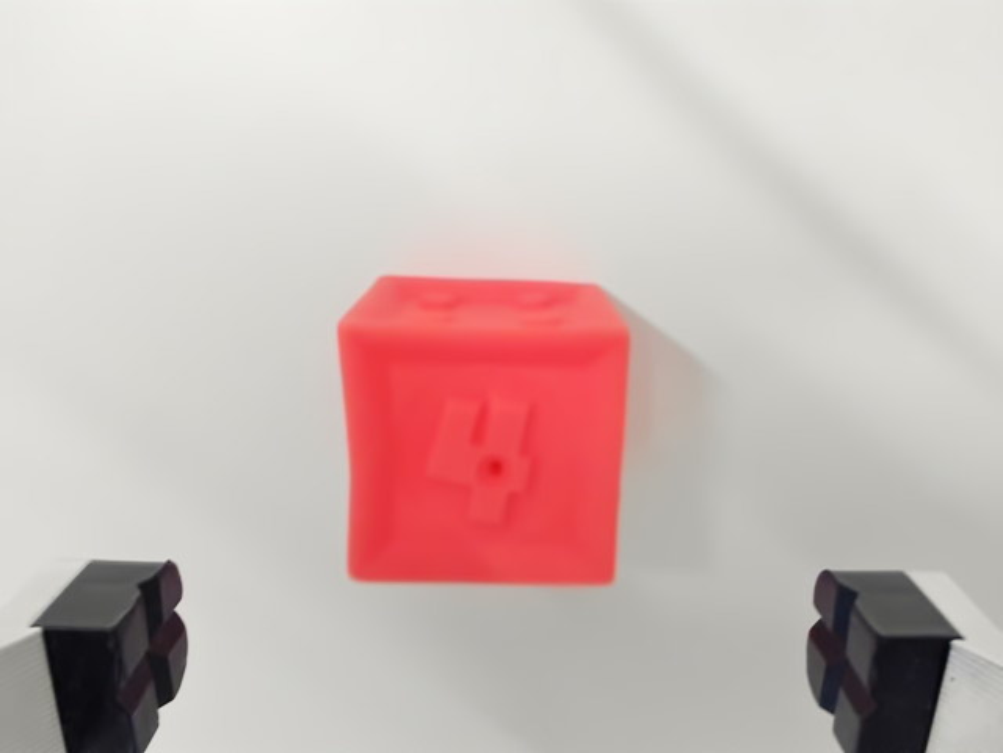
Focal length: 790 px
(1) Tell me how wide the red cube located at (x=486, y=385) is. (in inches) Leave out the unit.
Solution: 2.1
